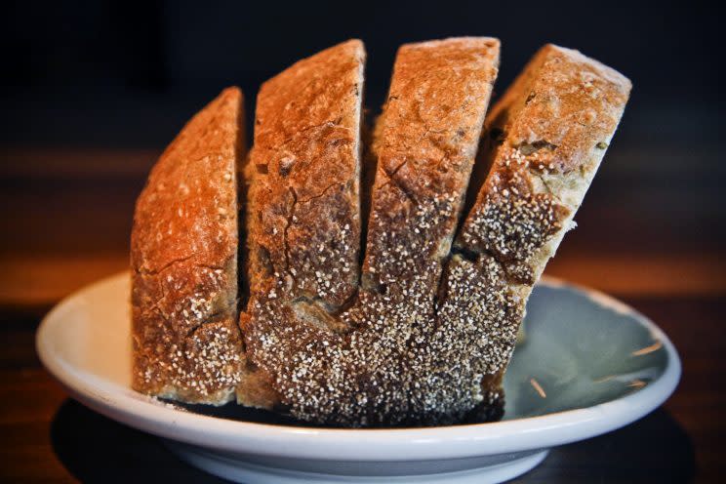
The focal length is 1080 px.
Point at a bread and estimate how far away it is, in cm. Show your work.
Position in the image: (413, 236)
Opposite edges: (136, 357), (627, 96)
Span in pixels = √((627 − 136)² + (357 − 96)²) = 556 px
Physical span ≈ 13.9 cm
Distance from the camera = focal length × physical span ÷ span in pixels = 1080 × 13.9 ÷ 556 = 27.0 cm
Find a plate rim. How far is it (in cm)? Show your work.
Position in the image: (362, 437)
Opposite edges: (40, 359), (655, 408)
Span in pixels = √((655 − 40)² + (408 − 359)²) = 617 px
Physical span ≈ 14.2 cm
Distance from the camera = focal length × physical span ÷ span in pixels = 1080 × 14.2 ÷ 617 = 24.9 cm
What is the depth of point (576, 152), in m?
0.260
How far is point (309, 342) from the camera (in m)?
0.273
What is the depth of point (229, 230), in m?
0.268
